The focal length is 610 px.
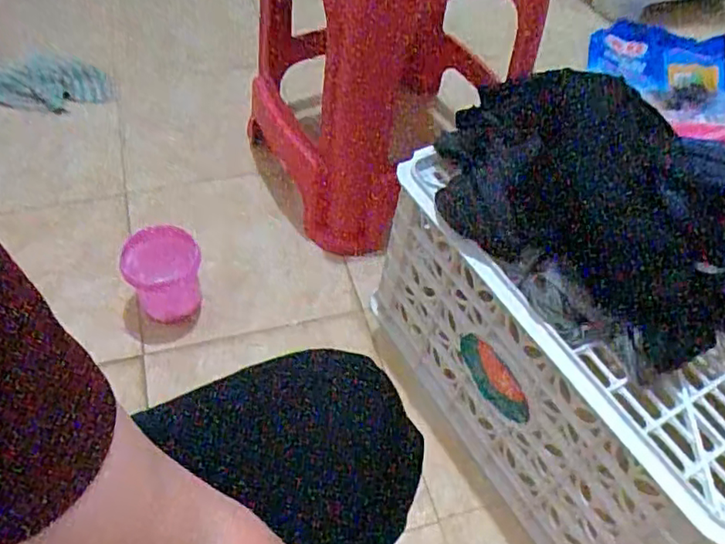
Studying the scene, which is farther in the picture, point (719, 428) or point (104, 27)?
point (104, 27)

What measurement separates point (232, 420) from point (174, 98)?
32.76 inches

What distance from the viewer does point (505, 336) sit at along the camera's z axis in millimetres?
638

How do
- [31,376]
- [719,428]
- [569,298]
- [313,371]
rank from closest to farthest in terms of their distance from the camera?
1. [31,376]
2. [313,371]
3. [719,428]
4. [569,298]

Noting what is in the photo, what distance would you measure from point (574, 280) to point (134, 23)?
852 millimetres

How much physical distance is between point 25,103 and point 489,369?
1.081 metres

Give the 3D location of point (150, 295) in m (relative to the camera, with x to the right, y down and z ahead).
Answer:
(-0.303, 0.033, 0.871)

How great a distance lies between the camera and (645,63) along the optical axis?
1246 mm

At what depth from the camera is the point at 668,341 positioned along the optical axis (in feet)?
1.927

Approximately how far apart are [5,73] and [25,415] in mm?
1266

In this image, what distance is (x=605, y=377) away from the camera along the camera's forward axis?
1.795 ft

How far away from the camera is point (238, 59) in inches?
38.97

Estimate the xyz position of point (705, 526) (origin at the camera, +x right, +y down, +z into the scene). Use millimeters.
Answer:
(261, 194, 463)

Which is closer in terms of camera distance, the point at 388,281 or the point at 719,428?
the point at 719,428

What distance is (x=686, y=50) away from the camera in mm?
1245

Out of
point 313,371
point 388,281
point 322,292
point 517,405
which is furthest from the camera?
point 322,292

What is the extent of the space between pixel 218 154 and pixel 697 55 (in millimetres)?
1000

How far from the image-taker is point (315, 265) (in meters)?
0.970

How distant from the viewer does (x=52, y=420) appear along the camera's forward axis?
0.266m

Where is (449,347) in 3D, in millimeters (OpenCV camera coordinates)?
(108, 94, 755)

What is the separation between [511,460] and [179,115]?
32.68 inches

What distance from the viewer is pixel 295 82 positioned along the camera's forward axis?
1.046m
